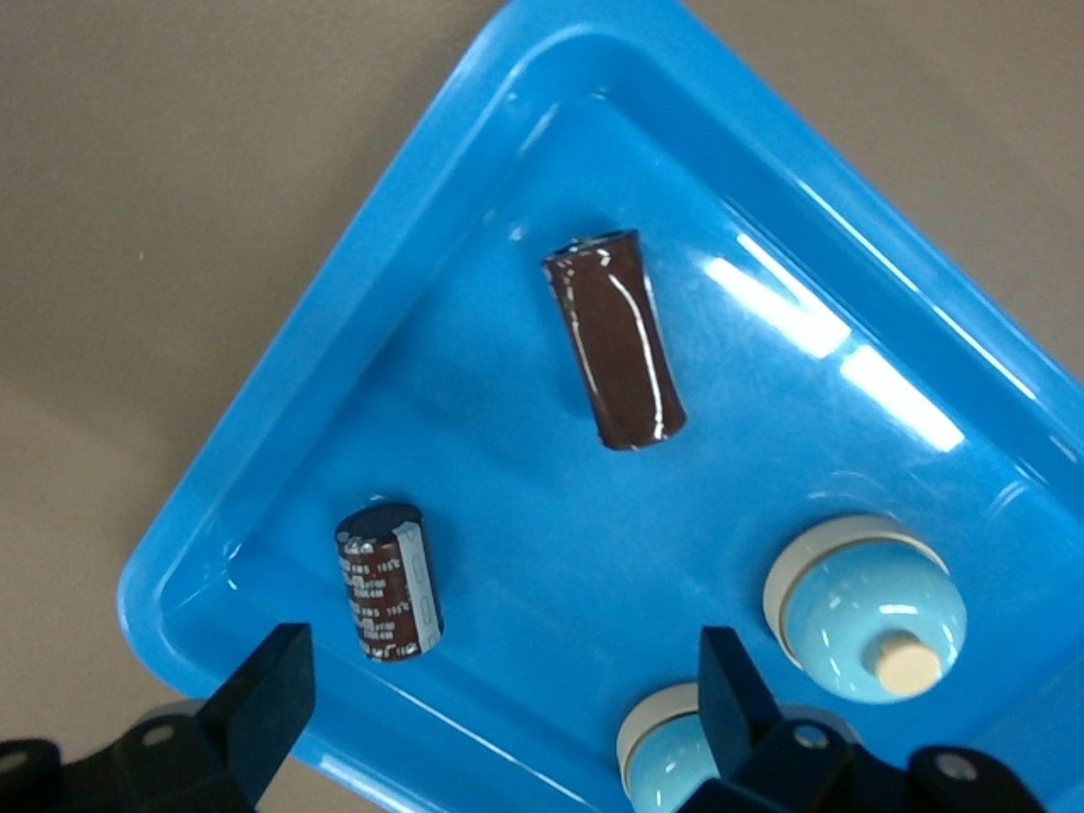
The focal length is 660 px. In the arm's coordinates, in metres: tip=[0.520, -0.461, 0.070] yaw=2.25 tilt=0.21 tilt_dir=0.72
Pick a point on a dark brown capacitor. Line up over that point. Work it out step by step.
Dark brown capacitor: at (381, 541)
Spot straight below the gripper: (516, 524)
Error right in the picture ~ -0.042 m
Error up in the picture ~ 0.009 m (measured in the arm's xy plane; from this camera angle, the point appears below the landing spot)
Picture right, in the arm's axes = (cos(yaw), sin(yaw)) = (cos(2.25), sin(2.25)) = (-0.628, 0.778)
Picture up, in the arm's axes = (-sin(yaw), cos(yaw)) = (-0.778, -0.628)
Move = error right * picture right + error up * picture up = -0.042 * (-0.628, 0.778) + 0.009 * (-0.778, -0.628) = (0.019, -0.038) m
New position = tip + move = (0.520, -0.461) + (0.019, -0.038) = (0.539, -0.499) m
Length of the move = sqrt(0.019**2 + (-0.038)**2) = 0.042 m
Already lined up (within 0.02 m)? 0.042 >= 0.02, so no
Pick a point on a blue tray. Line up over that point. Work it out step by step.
Blue tray: at (849, 373)
Spot straight below the gripper: (516, 524)
Error right in the picture ~ 0.114 m
Error up in the picture ~ 0.053 m
Picture right, in the arm's axes = (cos(yaw), sin(yaw)) = (cos(2.25), sin(2.25)) = (-0.628, 0.778)
Picture up, in the arm's axes = (-sin(yaw), cos(yaw)) = (-0.778, -0.628)
Move = error right * picture right + error up * picture up = 0.114 * (-0.628, 0.778) + 0.053 * (-0.778, -0.628) = (-0.113, 0.055) m
New position = tip + move = (0.520, -0.461) + (-0.113, 0.055) = (0.407, -0.406) m
Length of the move = sqrt((-0.113)**2 + 0.055**2) = 0.126 m
Already lined up (within 0.02 m)? 0.126 >= 0.02, so no
